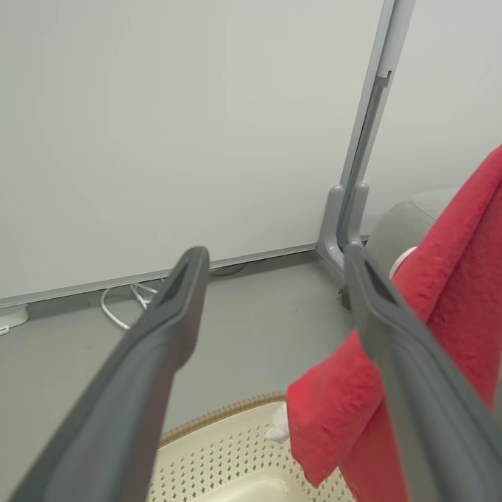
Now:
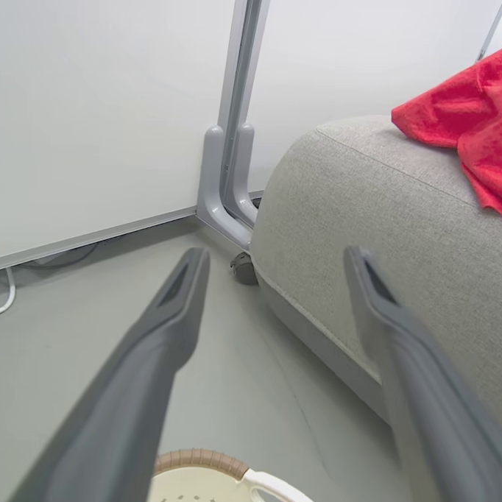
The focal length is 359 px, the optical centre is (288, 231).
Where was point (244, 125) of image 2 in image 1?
[360, 184]
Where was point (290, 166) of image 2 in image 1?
[386, 225]
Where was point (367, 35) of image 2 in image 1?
[478, 109]
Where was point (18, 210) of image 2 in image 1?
[206, 236]
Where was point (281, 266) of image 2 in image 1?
hidden
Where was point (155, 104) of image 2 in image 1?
[297, 171]
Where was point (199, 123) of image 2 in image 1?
[324, 184]
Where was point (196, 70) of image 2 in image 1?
[328, 147]
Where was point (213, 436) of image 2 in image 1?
hidden
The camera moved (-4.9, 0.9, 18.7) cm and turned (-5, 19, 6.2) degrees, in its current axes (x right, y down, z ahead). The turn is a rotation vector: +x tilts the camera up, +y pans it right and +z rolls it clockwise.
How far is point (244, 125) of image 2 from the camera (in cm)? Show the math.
In image 1: (360, 184)
Lens distortion: small
Without the rotation = (360, 184) rotated by (5, -19, -6.2) degrees = (233, 151)
Shift in y = 151 - 125 = 26 px
Pixels from centre = 151 - 231 = -80 px
Depth = (focal length * move down - pixels from centre * move ahead) / shift = (359 * 0.9 - (-80) * 18.7) / 26 = (323.1 - (-1496)) / 26 = 1819.1 / 26 = 70.0 cm
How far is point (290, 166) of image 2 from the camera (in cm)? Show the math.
In image 1: (386, 225)
Lens distortion: small
Without the rotation = (386, 225) rotated by (5, -19, -6.2) degrees = (262, 190)
Shift in x = 262 - 290 = -28 px
Pixels from centre = 262 - 288 = -26 px
Depth = (focal length * move right - pixels from centre * move ahead) / shift = (359 * (-4.9) - (-26) * 18.7) / (-28) = (-1759.1 - (-486.2)) / (-28) = -1272.9 / (-28) = 45.5 cm
